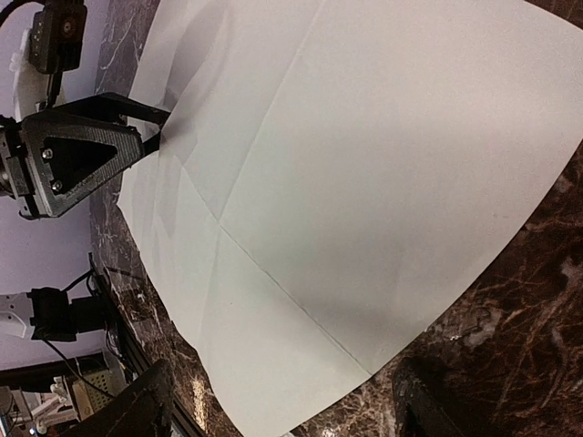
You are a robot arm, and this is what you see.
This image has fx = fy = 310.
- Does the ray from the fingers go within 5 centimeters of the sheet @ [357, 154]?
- No.
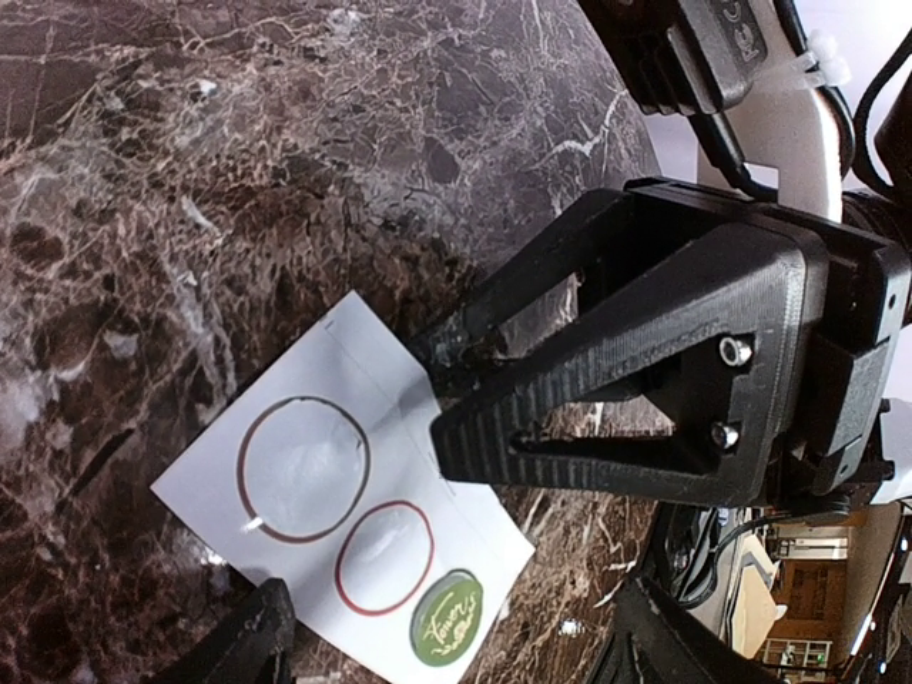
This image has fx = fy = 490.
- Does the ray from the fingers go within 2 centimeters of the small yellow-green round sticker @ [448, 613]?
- No.
